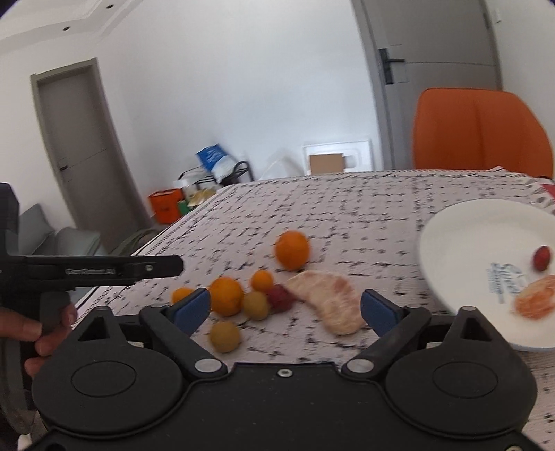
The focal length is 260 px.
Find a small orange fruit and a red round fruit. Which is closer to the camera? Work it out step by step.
Small orange fruit: at (291, 246), depth: about 26.8 cm
Red round fruit: at (280, 298), depth: about 22.4 cm
Compare the depths: 22.4 < 26.8
Closer to the camera: red round fruit
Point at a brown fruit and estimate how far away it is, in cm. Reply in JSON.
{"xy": [224, 332], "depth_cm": 19.6}
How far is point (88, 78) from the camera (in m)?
1.725
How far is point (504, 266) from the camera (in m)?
0.184
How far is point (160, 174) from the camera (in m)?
2.409
